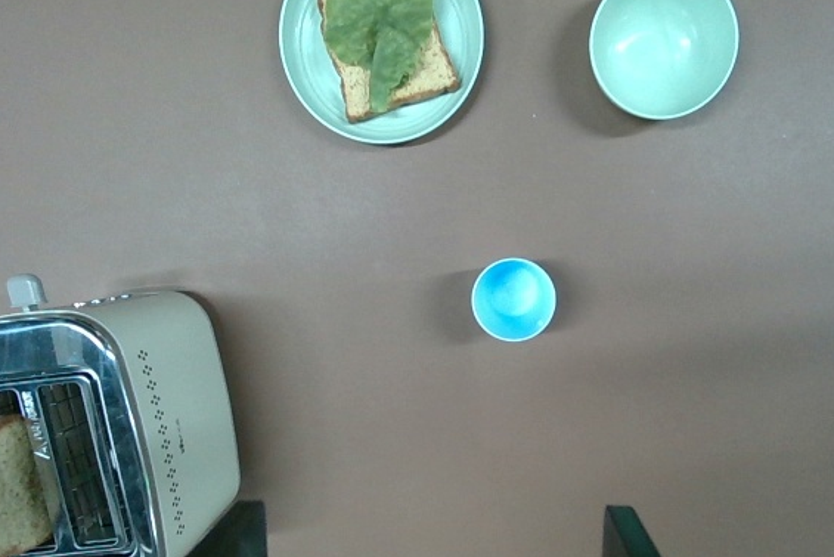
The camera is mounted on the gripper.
As the wrist camera sees it, which direction, left or right, brings the gripper toward contact with the sky-blue cup at (512, 293)?
right
If the sky-blue cup at (512, 293) were knocked directly away from the toaster at (115, 380), would it slide toward the left or right edge of the picture?
right
If a horizontal line sweeps up the photo from its bottom edge, which would it touch first, the sky-blue cup at (512, 293) or the toaster at (115, 380)?
the toaster
